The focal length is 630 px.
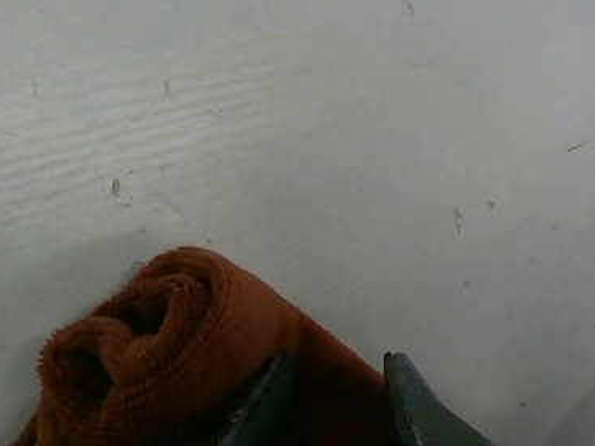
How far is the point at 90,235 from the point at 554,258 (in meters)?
0.150

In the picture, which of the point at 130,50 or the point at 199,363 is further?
the point at 130,50

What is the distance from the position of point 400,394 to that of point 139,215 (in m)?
0.074

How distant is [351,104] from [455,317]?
7.2cm

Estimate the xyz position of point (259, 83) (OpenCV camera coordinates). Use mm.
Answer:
(-9, -35, 164)

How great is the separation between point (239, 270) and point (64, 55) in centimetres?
6.1

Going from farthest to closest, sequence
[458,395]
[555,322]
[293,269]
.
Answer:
[555,322] → [458,395] → [293,269]

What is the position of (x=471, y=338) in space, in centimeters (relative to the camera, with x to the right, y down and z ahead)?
(5.5, 3.6, 19.1)

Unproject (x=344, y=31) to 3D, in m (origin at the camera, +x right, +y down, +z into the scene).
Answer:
(0.014, -0.053, 0.177)

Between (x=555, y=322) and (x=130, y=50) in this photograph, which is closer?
(x=130, y=50)

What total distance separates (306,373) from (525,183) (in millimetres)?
105

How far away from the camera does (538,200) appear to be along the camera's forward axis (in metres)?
0.207

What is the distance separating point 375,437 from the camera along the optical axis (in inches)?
6.08

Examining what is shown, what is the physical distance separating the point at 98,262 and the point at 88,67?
43 mm

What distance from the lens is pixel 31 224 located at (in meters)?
0.139

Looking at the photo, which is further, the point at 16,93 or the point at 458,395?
the point at 458,395

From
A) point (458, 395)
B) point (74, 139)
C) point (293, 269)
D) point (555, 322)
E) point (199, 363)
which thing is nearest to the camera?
point (199, 363)

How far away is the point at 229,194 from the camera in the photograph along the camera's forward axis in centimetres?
15.9

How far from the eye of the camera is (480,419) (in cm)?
19.0

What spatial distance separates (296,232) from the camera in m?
0.166

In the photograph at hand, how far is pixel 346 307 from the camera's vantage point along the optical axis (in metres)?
0.171

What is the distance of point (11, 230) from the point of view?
0.450 feet

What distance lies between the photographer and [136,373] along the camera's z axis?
0.397ft
